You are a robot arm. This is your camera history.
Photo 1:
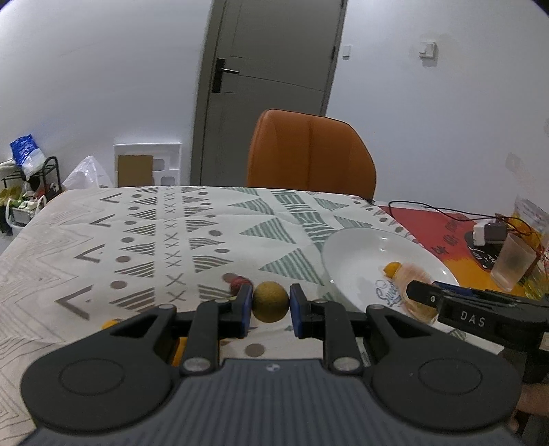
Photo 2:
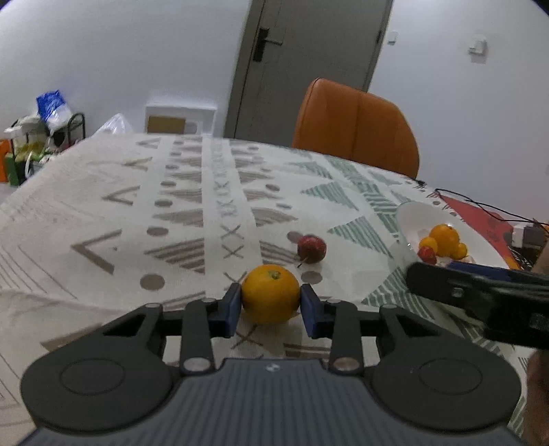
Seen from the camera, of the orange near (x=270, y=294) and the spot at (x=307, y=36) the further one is the spot at (x=307, y=36).
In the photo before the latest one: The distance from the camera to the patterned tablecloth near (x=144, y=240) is 312 millimeters.
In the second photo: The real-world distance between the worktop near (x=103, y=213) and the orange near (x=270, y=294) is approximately 180 millimeters.
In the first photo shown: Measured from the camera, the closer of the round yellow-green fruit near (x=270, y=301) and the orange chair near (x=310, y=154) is the round yellow-green fruit.
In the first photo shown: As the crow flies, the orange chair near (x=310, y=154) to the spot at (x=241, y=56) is 1031 millimeters.
